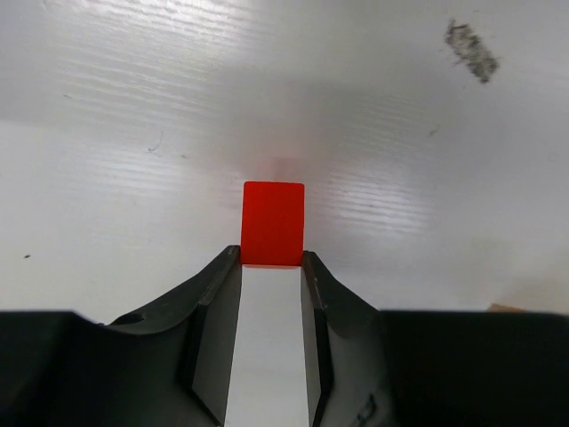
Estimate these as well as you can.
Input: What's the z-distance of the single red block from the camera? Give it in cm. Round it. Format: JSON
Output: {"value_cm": 14}
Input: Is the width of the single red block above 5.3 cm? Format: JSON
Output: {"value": false}
